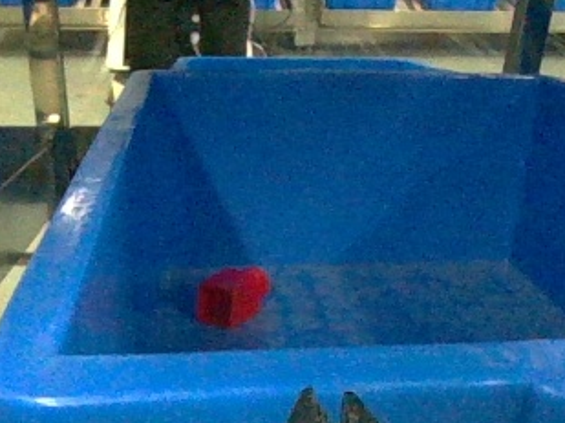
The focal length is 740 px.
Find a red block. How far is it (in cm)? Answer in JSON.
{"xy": [233, 293], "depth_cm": 53.8}
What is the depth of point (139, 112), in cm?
43.9
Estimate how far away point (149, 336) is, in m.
0.469
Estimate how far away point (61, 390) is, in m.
0.154
